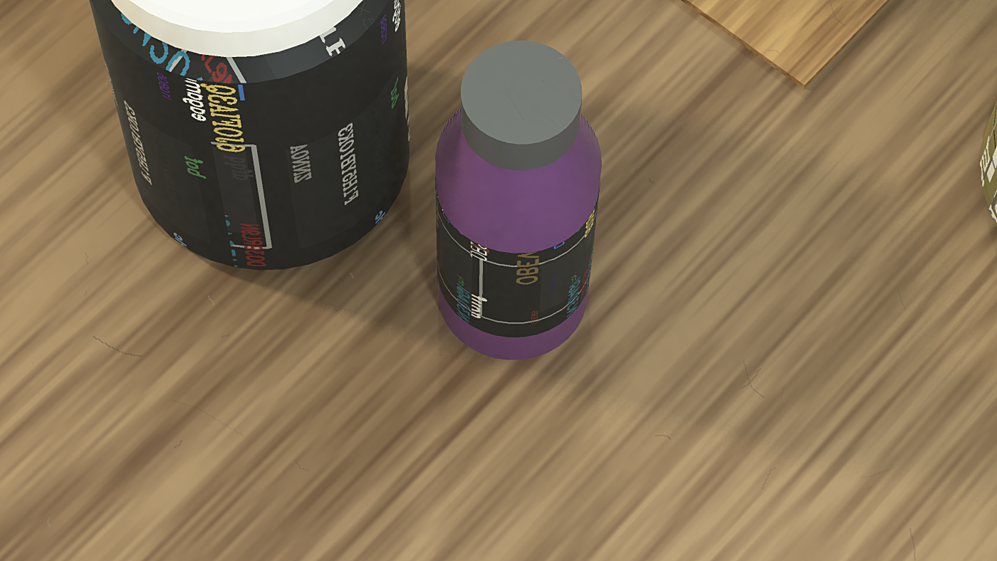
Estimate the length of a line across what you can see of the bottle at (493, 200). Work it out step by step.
Actual size ≈ 4.2 cm
Endpoints: (436, 200), (597, 200)
Size in the image = 597 − 436 = 161 px
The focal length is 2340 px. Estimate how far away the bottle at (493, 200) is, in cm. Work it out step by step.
Distance = focal length × actual size ÷ size in the image = 2340 × 4.2 ÷ 161 = 61.0 cm
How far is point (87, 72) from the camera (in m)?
0.707
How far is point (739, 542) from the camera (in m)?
0.641
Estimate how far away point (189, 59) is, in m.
0.580
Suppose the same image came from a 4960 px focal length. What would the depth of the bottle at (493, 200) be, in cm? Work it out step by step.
Distance = focal length × actual size ÷ size in the image = 4960 × 4.2 ÷ 161 = 129.4 cm
